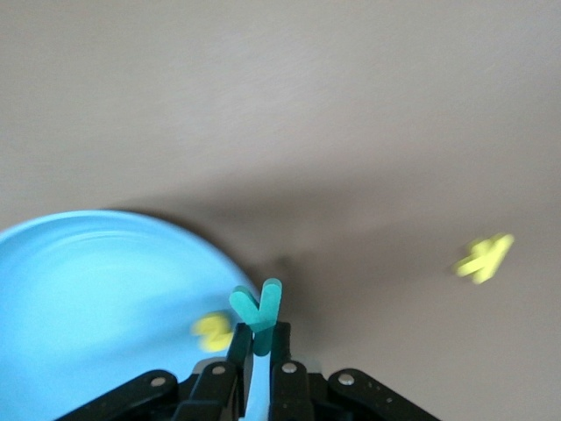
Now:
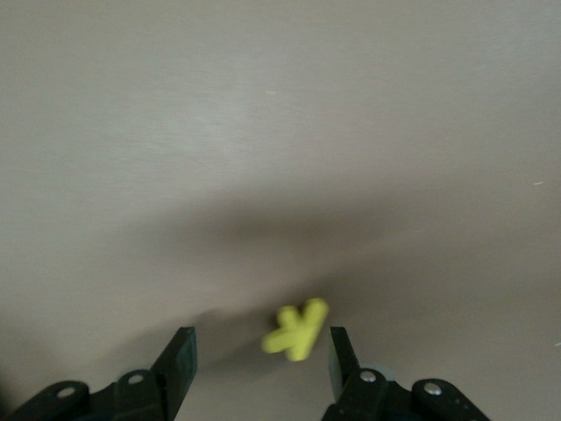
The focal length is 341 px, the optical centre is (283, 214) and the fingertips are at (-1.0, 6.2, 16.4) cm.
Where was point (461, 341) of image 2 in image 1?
out of view
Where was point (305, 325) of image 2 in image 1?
[493, 252]
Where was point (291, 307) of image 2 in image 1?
[484, 239]
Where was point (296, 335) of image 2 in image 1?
[485, 259]
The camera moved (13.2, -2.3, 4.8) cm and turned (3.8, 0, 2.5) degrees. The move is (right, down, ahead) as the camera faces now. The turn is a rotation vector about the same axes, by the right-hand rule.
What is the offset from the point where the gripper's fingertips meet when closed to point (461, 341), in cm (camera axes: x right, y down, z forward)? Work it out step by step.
Same point in image 1: out of view, so can't triangulate
Estimated depth ≈ 19.2 cm
Right of the camera ≈ 10.2 cm
Down from the camera ≈ 7.3 cm
From the fingertips = (right, down, depth) - fingertips = (10.2, 7.3, 19.2) - (-1.0, 6.2, 16.4) = (11.2, 1.1, 2.8) cm
Between the fingers? no
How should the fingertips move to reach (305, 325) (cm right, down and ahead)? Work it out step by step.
Same point in image 1: (493, 252)
Lens distortion: small
With the camera's turn undone = (493, 252) rotated by (-3.8, 0, -2.5) degrees = (497, 266)
Disparity in x = 497 - 305 = 192 px
Pixels from centre = 497 - 283 = 214 px
Depth = (focal length × move right - pixels from centre × move ahead) / disparity = (341 × 13.2 - 214 × 4.8) / 192 = (4501.2 - 1027.2) / 192 = 3474 / 192 = 18.1 cm
Right of the camera = (x - centre x) × depth / focal length = (305 - 283) × 18.1 / 341 = 1.2 cm
Down from the camera = (y - centre y) × depth / focal length = (325 - 214) × 18.1 / 341 = 5.9 cm
From the fingertips = (right, down, depth) - fingertips = (1.2, 5.9, 18.1) - (-1.0, 6.2, 16.4) = (2.2, -0.3, 1.7) cm
Between the fingers? no
